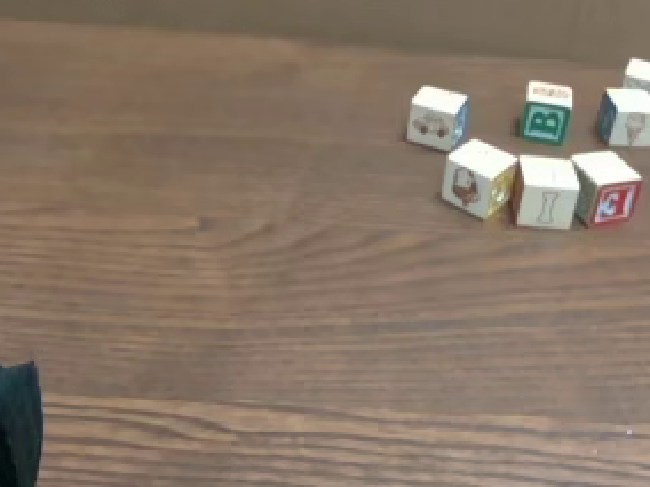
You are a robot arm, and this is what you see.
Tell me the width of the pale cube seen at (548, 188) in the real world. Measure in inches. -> Maybe 1.3 inches.
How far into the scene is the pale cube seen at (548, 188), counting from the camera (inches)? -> Around 15.6 inches.
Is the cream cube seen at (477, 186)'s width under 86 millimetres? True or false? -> True.
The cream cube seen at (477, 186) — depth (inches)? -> It's about 16.0 inches away.
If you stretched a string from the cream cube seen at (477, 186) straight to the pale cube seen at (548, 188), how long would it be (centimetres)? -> Just about 3.8 centimetres.
